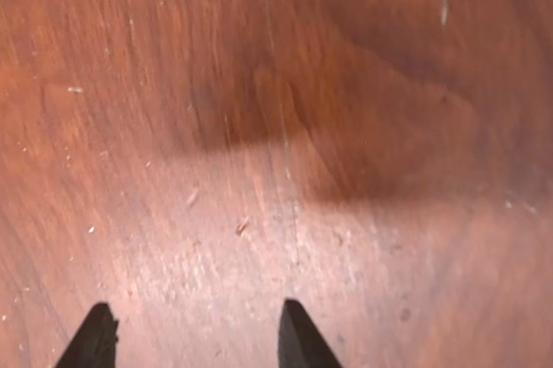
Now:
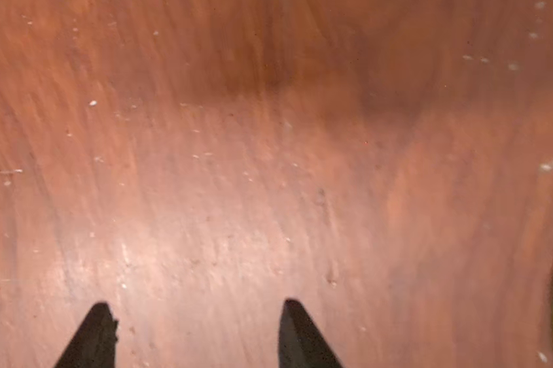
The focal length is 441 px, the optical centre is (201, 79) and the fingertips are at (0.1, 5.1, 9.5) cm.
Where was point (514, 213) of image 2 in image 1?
out of view
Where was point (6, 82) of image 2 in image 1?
[7, 205]
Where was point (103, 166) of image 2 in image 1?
[105, 288]
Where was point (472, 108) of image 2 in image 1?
[517, 262]
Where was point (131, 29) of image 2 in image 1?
[123, 158]
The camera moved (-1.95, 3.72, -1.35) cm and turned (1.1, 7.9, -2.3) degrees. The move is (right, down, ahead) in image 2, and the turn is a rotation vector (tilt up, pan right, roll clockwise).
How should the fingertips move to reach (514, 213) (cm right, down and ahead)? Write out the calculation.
In image 1: out of view, so can't triangulate
Estimated depth ≈ 12.9 cm
Right of the camera ≈ 9.2 cm
Down from the camera ≈ 3.7 cm
From the fingertips = (right, down, depth) − fingertips = (9.2, 3.7, 12.9) − (0.1, 5.1, 9.5) = (9.1, -1.4, 3.4) cm
If I closed now, would that point be between the fingertips? no
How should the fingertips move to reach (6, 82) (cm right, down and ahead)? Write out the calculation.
In image 1: (7, 205)
Lens distortion: small
Corrected for the turn = (7, 205) rotated by (-1.1, -7.9, 2.3) degrees = (-78, 214)
Disparity in y = 214 − 82 = 132 px
Pixels from centre = 214 − 79 = 135 px
Depth = (focal length × move down − pixels from centre × move ahead) ÷ disparity = (441 × 3.72 − 135 × (-1.35)) ÷ 132 = (1640.52 − (-182.25)) ÷ 132 = 1822.77 ÷ 132 = 13.8 cm
Right of the camera = (x − centre x) × depth ÷ focal length = (6 − 201) × 13.8 ÷ 441 = -6.1 cm
Down from the camera = (y − centre y) × depth ÷ focal length = (82 − 79) × 13.8 ÷ 441 = 0.1 cm
From the fingertips = (right, down, depth) − fingertips = (-6.1, 0.1, 13.8) − (0.1, 5.1, 9.5) = (-6.2, -5.0, 4.3) cm
If I closed now, would that point be between the fingertips? no
